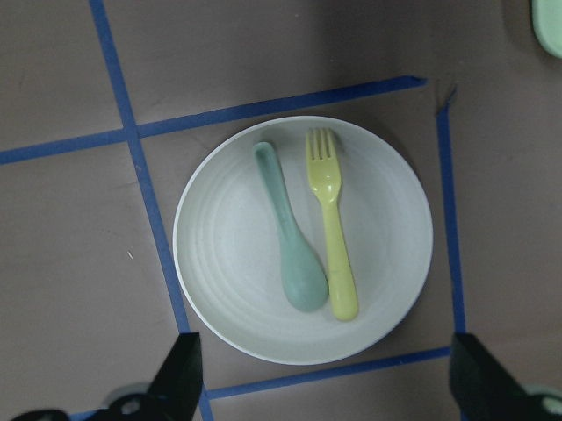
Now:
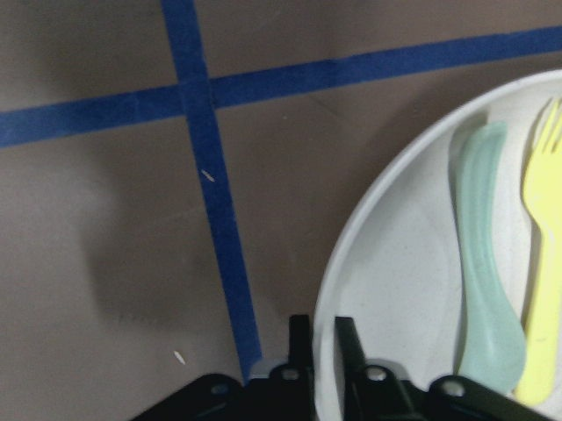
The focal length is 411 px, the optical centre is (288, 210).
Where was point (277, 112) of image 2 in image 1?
[171, 139]
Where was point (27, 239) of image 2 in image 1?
[63, 193]
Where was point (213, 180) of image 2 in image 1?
[142, 170]
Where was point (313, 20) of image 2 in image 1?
[184, 96]
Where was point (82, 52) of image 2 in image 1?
[84, 114]
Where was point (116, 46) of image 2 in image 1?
[97, 111]
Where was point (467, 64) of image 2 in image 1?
[274, 113]
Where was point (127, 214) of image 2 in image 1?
[104, 185]
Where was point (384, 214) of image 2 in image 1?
[231, 192]
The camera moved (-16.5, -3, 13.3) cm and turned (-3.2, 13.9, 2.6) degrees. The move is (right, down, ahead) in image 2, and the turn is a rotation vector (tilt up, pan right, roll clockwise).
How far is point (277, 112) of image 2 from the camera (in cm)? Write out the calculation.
In image 1: (171, 139)
Lens distortion: small
With the camera's turn undone = (171, 139) rotated by (3.2, -13.9, -2.6) degrees = (46, 114)
Shift in x = 46 - 277 = -231 px
Pixels from centre = 46 - 288 = -242 px
Depth = (focal length * move right - pixels from centre * move ahead) / shift = (411 * (-16.5) - (-242) * 13.3) / (-231) = (-6781.5 - (-3218.6)) / (-231) = -3562.9 / (-231) = 15.4 cm
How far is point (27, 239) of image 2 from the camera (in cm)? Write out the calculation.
In image 1: (63, 193)
Lens distortion: small
With the camera's turn undone = (63, 193) rotated by (3.2, -13.9, -2.6) degrees = (-92, 179)
Shift in x = -92 - 27 = -119 px
Pixels from centre = -92 - 288 = -380 px
Depth = (focal length * move right - pixels from centre * move ahead) / shift = (411 * (-16.5) - (-380) * 13.3) / (-119) = (-6781.5 - (-5054)) / (-119) = -1727.5 / (-119) = 14.5 cm
